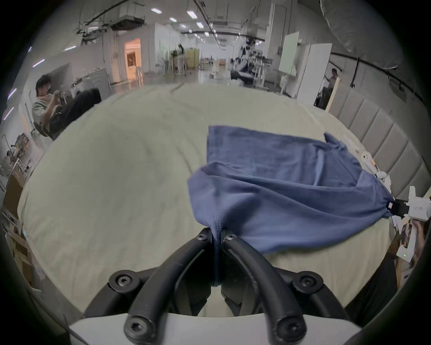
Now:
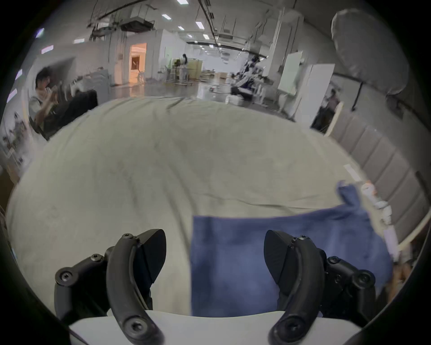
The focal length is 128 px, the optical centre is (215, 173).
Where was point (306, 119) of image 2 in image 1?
[306, 97]
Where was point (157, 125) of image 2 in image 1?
[163, 104]
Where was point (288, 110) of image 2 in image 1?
[290, 92]
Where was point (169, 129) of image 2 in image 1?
[173, 105]
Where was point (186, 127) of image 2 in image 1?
[187, 102]
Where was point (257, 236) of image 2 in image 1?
[243, 162]
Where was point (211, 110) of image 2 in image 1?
[208, 90]
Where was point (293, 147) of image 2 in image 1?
[282, 113]
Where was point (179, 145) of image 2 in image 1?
[182, 114]
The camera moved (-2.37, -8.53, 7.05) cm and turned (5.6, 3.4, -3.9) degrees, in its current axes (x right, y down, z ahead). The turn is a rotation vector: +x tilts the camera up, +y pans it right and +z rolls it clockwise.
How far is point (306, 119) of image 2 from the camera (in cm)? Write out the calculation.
In image 1: (306, 97)
Lens distortion: too large to triangulate
Depth ~ 236.2 cm
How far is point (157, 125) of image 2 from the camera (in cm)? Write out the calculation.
In image 1: (163, 104)
Lens distortion: too large to triangulate
Depth ~ 36.8 cm
